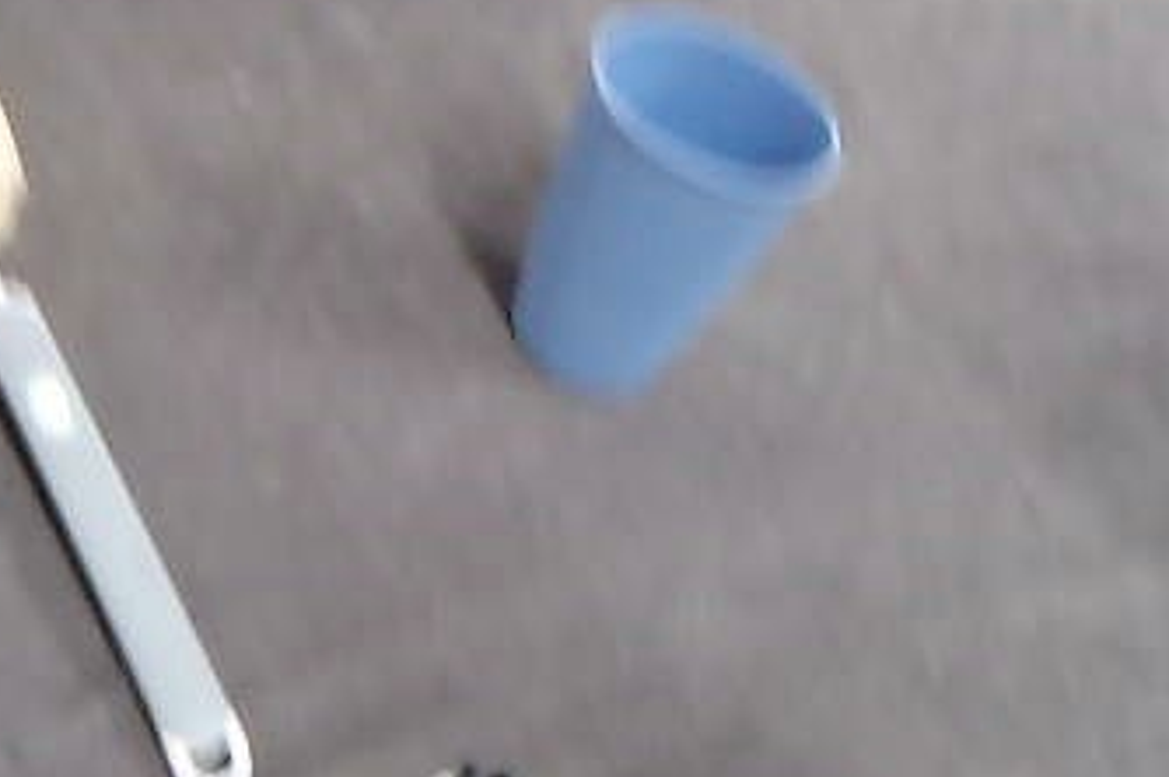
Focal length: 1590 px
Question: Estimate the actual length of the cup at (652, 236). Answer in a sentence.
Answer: It's about 12.4 cm long.

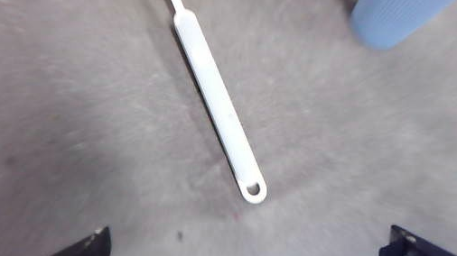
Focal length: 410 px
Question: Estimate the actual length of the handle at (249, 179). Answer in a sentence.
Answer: It's about 16.9 cm long.

